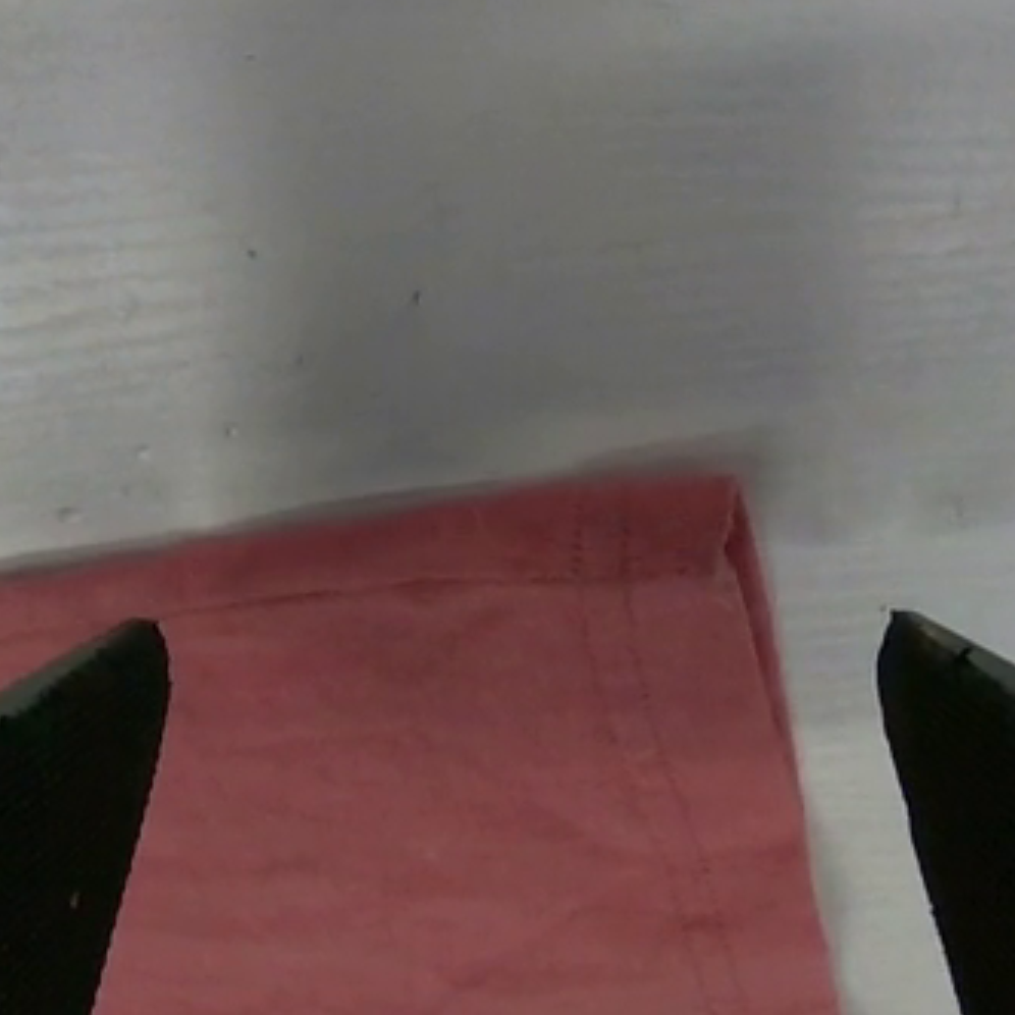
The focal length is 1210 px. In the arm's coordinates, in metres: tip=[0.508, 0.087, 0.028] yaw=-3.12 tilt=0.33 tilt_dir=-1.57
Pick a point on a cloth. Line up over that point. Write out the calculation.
Cloth: pixel (466, 924)
Where the gripper would land: (524, 554)
Gap right in the image ≈ -0.010 m
Gap up in the image ≈ -0.080 m
Image right, in the arm's axes = (cos(yaw), sin(yaw)) = (cos(-3.12), sin(-3.12)) = (-1.000, -0.022)
Image up, in the arm's axes = (-sin(yaw), cos(yaw)) = (0.022, -1.000)
Move = gap right · image right + gap up · image up = -0.010 · (-1.000, -0.022) + (-0.080) · (0.022, -1.000) = (0.008, 0.080) m
New position = tip + move = (0.508, 0.087) + (0.008, 0.080) = (0.516, 0.167) m
Length of the move = √(0.008² + 0.080²) = 0.080 m
Already lined up (within 0.02 m)? 0.080 ≥ 0.02, so no
